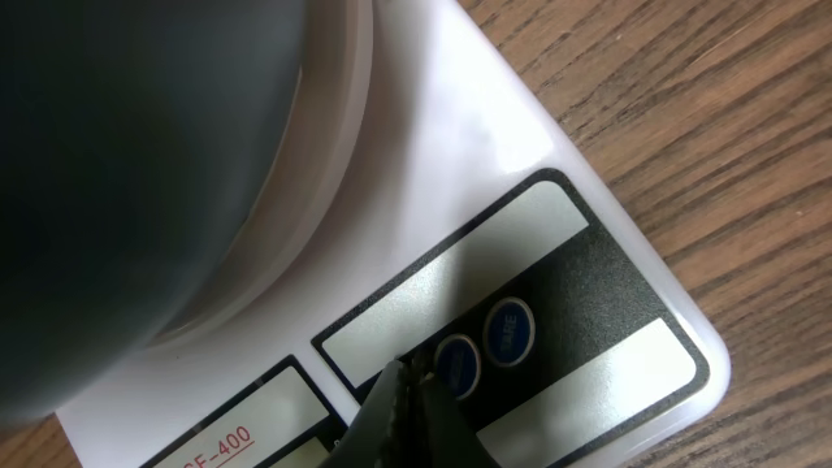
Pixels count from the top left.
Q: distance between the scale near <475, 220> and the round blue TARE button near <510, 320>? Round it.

1 inch

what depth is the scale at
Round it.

4 inches

